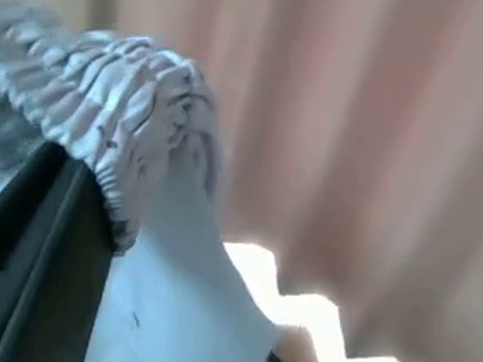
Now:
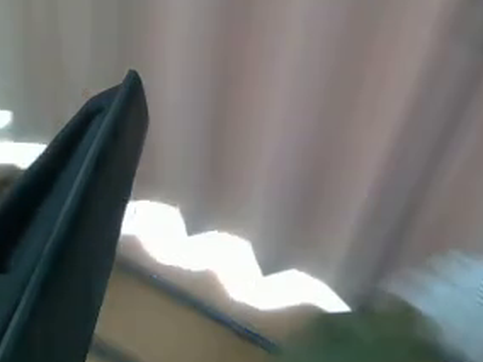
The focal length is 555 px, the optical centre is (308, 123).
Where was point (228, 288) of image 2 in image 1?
[319, 358]
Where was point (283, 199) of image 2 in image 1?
[392, 284]
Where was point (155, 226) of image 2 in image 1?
[259, 277]
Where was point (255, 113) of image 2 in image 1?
[385, 194]
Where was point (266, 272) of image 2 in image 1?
[357, 353]
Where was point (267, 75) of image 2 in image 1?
[407, 162]
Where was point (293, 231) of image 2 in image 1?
[394, 319]
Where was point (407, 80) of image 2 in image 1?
out of view
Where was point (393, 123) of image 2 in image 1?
out of view
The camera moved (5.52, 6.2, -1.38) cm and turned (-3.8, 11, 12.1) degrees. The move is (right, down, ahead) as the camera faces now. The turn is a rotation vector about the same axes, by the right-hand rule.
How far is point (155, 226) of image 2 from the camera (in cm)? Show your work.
In image 1: (259, 277)
Lens distortion: small
Corrected for the turn = (259, 277) rotated by (3.8, -11, -12.1) degrees = (182, 260)
Shift in y = 260 - 226 = 34 px
Pixels from centre = 260 - 123 = 137 px
Depth = (focal length * move down - pixels from centre * move ahead) / shift = (555 * 6.2 - 137 * (-1.38)) / 34 = (3441 - (-189.06)) / 34 = 3630.06 / 34 = 106.8 cm
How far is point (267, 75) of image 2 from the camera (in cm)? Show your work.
In image 1: (407, 162)
Lens distortion: small
Corrected for the turn = (407, 162) rotated by (3.8, -11, -12.1) degrees = (302, 115)
Shift in y = 115 - 75 = 40 px
Pixels from centre = 115 - 123 = -8 px
Depth = (focal length * move down - pixels from centre * move ahead) / shift = (555 * 6.2 - (-8) * (-1.38)) / 40 = (3441 - 11.04) / 40 = 3429.96 / 40 = 85.7 cm
